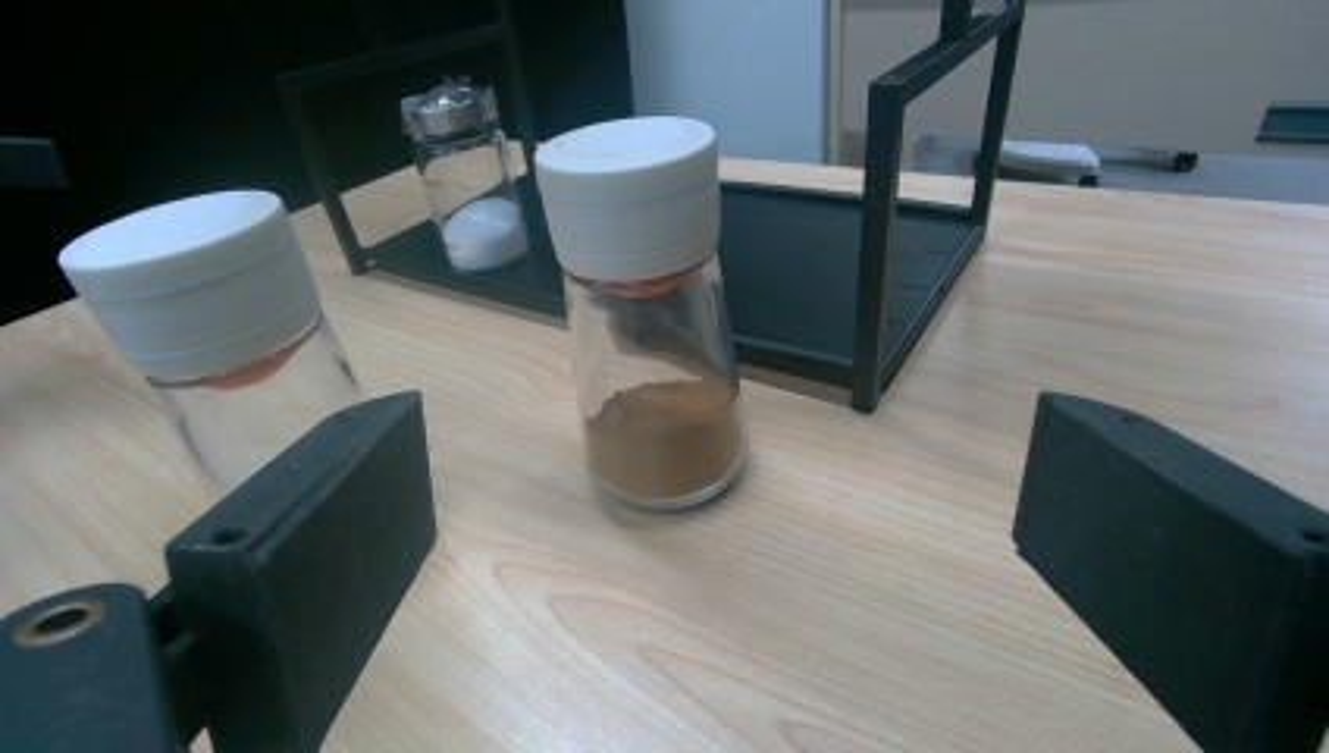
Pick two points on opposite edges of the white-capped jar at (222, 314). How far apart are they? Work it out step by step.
Real size ~ 5.5 cm
Opposite edges: (141, 372), (302, 258)
Size in pixels = sqrt((302 - 141)**2 + (372 - 258)**2) = 197 px
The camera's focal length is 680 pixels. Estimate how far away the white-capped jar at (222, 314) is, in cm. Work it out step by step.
Distance from the camera = focal length * real size / size in pixels = 680 * 5.5 / 197 = 19.0 cm
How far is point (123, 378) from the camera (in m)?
0.436
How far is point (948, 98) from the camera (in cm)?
159.7
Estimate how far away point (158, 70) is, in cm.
104.0
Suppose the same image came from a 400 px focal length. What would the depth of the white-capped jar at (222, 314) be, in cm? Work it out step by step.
Distance from the camera = focal length * real size / size in pixels = 400 * 5.5 / 197 = 11.2 cm
